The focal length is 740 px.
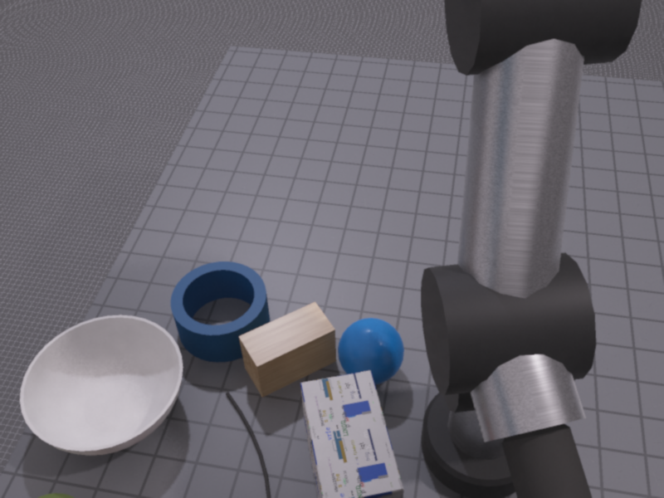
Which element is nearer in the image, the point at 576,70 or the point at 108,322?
the point at 576,70

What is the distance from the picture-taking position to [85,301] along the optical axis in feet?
6.197

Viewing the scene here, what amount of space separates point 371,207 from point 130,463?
424 mm

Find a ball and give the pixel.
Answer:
(371, 349)

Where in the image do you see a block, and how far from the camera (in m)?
[288,349], 0.719 m

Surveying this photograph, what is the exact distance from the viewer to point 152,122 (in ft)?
7.904

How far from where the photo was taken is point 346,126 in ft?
3.450

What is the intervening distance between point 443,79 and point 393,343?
21.69 inches

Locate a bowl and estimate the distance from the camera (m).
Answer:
[102, 385], 0.756 m

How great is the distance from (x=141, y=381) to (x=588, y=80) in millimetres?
790

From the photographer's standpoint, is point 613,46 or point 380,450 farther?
point 380,450

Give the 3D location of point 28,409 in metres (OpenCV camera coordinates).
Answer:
(-0.285, 0.151, 0.690)

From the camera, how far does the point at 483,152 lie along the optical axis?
1.440 ft

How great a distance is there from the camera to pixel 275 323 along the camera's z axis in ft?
2.433

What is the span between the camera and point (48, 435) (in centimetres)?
68.6

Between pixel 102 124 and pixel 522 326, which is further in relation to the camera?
pixel 102 124

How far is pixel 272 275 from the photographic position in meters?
0.860

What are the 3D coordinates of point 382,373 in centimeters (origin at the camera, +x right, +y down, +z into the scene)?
(4.9, 12.2, 71.5)

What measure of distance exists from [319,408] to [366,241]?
0.297m

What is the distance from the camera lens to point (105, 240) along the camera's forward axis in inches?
80.32
